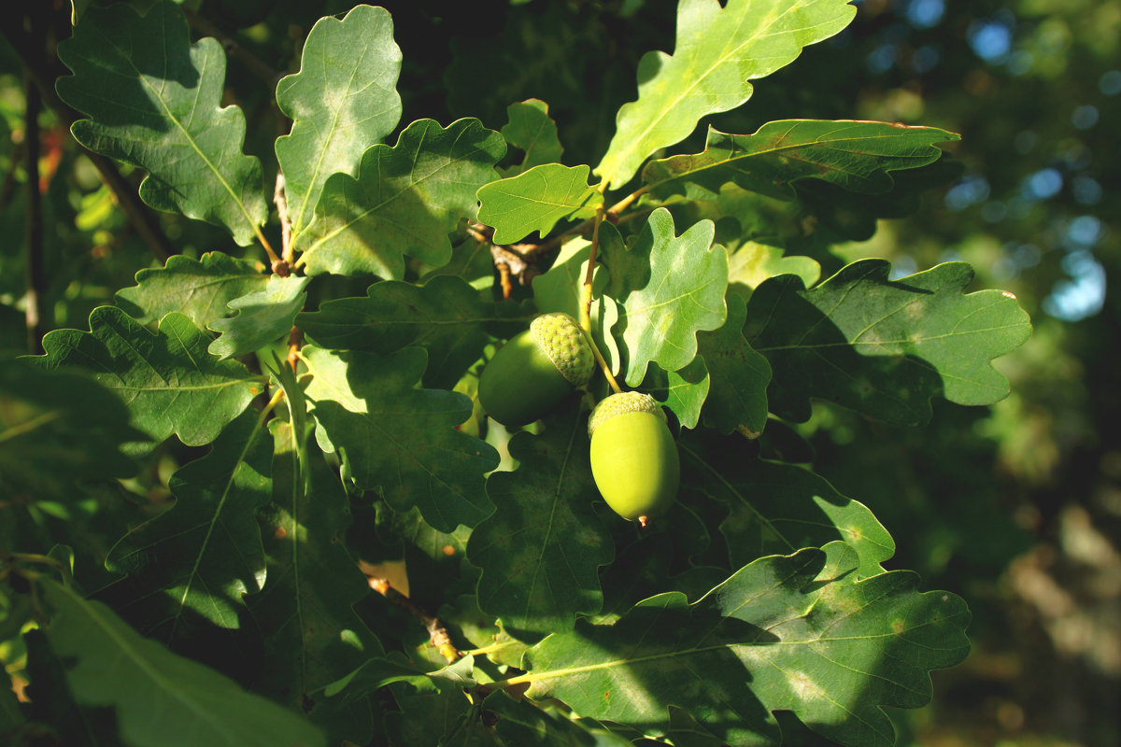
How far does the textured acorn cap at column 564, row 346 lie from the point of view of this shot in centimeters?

20.8 cm

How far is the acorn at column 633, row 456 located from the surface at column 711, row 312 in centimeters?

3.2 cm

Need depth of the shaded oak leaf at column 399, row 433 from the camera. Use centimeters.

20.7 cm

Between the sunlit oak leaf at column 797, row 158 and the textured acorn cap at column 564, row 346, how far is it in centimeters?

6.5 cm

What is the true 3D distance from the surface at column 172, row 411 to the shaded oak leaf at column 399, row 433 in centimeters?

5.0 cm

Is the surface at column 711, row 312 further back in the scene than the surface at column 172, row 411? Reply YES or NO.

NO

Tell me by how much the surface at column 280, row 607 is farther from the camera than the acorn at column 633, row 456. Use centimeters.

3.0 cm

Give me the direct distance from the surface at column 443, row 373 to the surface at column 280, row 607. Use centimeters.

6.5 cm

